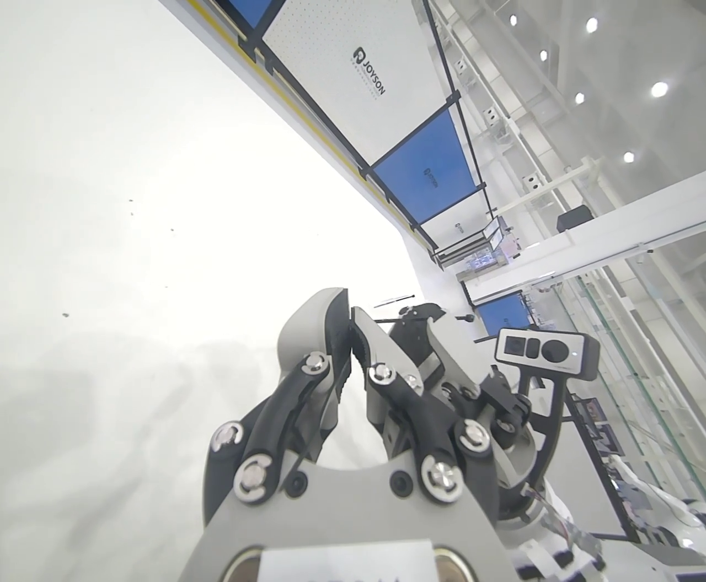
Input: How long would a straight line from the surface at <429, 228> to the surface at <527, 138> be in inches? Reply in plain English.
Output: Approximately 144.9 inches.
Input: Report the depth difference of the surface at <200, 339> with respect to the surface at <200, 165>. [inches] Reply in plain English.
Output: I'd say -2.3 inches.
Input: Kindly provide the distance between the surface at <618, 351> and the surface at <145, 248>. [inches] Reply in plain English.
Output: Close to 242.3 inches.
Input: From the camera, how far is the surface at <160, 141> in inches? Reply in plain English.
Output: Its depth is about 8.4 inches.
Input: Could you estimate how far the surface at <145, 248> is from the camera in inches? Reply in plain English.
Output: That's 6.8 inches.
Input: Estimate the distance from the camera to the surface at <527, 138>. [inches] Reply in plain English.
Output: Approximately 195.6 inches.
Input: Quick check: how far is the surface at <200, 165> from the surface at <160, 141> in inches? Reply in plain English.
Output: Looks like 1.3 inches.
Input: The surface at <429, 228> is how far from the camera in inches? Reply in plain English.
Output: 137.0 inches or so.
